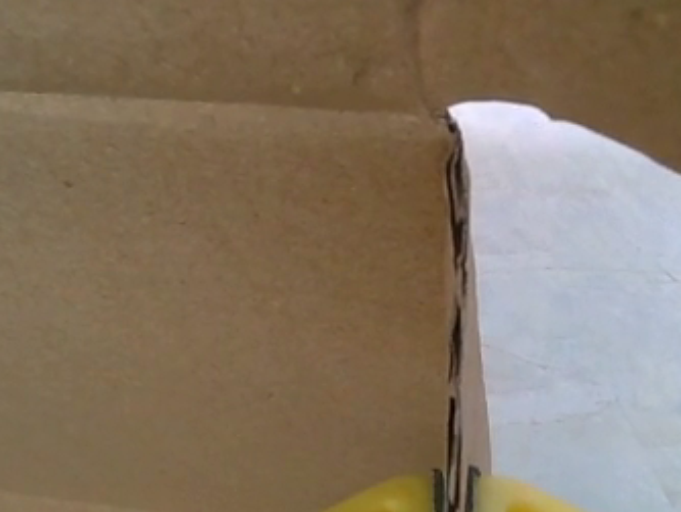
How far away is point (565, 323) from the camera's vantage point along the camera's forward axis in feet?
0.987

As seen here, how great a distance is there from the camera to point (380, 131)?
8.5 centimetres

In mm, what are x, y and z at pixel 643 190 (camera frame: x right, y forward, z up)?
(134, 341, 29)

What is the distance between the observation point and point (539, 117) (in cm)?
38.5

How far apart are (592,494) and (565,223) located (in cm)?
12.2

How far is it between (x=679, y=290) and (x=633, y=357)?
0.039 metres

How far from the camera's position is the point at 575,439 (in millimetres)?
269

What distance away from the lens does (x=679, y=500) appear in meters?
0.249

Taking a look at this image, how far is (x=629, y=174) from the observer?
34.9cm

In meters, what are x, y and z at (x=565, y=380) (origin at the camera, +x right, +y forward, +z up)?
(0.082, 0.284, -0.045)

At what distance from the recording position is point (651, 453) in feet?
0.856

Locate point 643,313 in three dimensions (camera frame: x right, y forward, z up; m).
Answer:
(0.117, 0.299, -0.022)

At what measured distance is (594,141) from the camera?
1.200ft

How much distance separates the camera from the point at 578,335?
296mm
